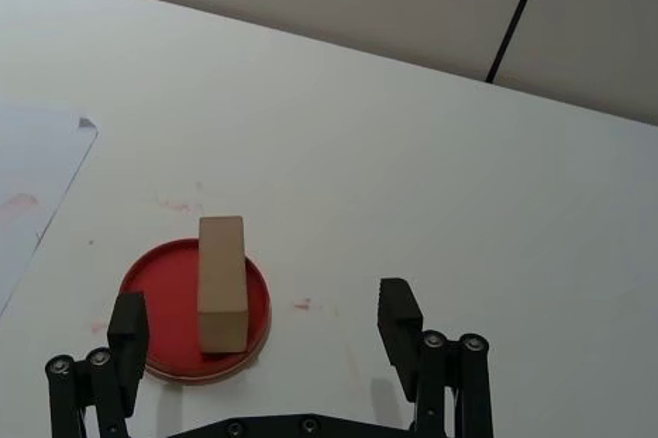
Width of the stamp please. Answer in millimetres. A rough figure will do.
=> about 18mm
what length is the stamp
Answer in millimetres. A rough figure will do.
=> about 56mm
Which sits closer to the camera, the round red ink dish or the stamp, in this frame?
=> the stamp
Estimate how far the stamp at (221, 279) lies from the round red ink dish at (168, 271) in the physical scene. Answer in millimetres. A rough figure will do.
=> about 51mm
